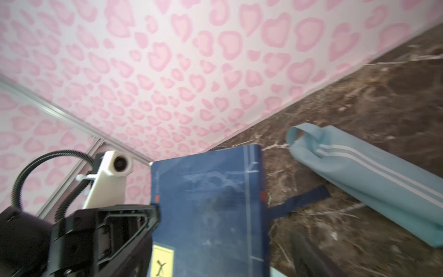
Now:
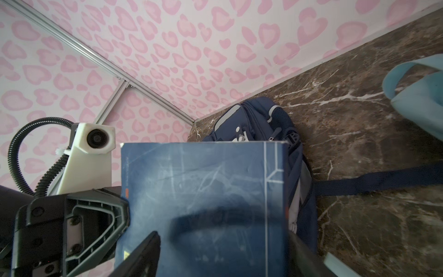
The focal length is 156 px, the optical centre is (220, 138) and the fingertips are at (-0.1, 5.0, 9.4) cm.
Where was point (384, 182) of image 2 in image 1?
[297, 203]
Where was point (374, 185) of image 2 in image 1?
[292, 206]
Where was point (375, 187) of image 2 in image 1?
[293, 207]
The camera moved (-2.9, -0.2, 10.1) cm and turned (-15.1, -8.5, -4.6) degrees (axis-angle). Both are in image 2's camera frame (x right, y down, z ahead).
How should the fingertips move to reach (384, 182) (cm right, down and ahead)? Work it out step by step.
Same point in image 1: (297, 203)
Lens distortion: small
With the camera's turn undone = (297, 203) rotated by (15.1, 8.5, 4.6) degrees = (317, 169)
Disparity in x = 317 - 384 = -67 px
Pixels from centre = 317 - 220 = 97 px
Depth = (focal length * move right - pixels from centre * move ahead) / disparity = (156 * (-2.9) - 97 * 10.1) / (-67) = (-452.4 - 979.7) / (-67) = -1432.1 / (-67) = 21.4 cm
Right of the camera: about 22.7 cm
Down from the camera: about 5.6 cm
Offset = (right, down, depth) - fingertips = (22.7, 5.6, 21.4) - (-0.1, 5.0, 9.4) = (22.8, 0.6, 12.0) cm
If I closed now, would that point be between the fingertips? no
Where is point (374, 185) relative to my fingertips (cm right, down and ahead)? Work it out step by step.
Same point in image 1: (292, 206)
Lens distortion: small
With the camera's turn undone = (292, 206) rotated by (15.1, 8.5, 4.6) degrees = (311, 171)
Disparity in x = 311 - 374 = -63 px
Pixels from centre = 311 - 220 = 91 px
Depth = (focal length * move right - pixels from centre * move ahead) / disparity = (156 * (-2.9) - 91 * 10.1) / (-63) = (-452.4 - 919.1) / (-63) = -1371.5 / (-63) = 21.8 cm
Right of the camera: about 21.8 cm
Down from the camera: about 6.1 cm
Offset = (right, down, depth) - fingertips = (21.8, 6.1, 21.8) - (-0.1, 5.0, 9.4) = (21.9, 1.1, 12.4) cm
If I closed now, would that point be between the fingertips? no
